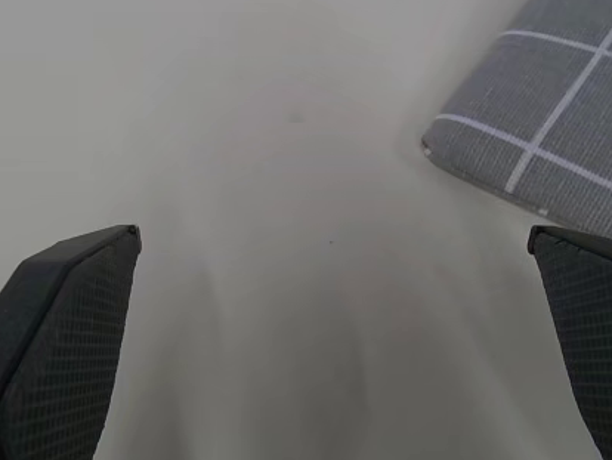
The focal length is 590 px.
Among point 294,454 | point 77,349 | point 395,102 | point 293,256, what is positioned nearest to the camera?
point 77,349

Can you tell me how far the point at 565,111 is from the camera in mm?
146

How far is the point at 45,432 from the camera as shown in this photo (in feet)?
0.215

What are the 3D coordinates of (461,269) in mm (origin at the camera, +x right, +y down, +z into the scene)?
(36, 9, 139)

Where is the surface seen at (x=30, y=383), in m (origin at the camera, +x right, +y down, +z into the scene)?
(-0.030, 0.017, 0.062)

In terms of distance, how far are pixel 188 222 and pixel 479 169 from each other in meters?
0.071

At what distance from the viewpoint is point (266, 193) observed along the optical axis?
147mm

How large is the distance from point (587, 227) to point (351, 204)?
0.178 ft

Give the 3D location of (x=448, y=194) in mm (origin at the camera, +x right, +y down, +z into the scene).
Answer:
(36, -9, 151)

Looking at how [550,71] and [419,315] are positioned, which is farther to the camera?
[550,71]

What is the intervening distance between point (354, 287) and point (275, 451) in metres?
0.039

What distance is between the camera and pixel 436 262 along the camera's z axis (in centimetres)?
13.9

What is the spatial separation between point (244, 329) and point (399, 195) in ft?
0.173

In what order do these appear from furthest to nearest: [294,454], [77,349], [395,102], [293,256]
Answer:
[395,102], [293,256], [294,454], [77,349]

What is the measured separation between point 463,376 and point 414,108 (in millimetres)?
77

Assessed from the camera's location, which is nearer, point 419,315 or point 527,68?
point 419,315

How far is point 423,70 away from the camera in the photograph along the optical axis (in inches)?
6.76

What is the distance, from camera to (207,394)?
0.119m

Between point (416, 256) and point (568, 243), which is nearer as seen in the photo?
point (568, 243)

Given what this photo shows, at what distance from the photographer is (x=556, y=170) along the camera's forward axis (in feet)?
0.451

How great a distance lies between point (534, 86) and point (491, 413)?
85 mm

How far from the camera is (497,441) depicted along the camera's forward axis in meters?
0.116

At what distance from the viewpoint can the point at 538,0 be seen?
17.5cm
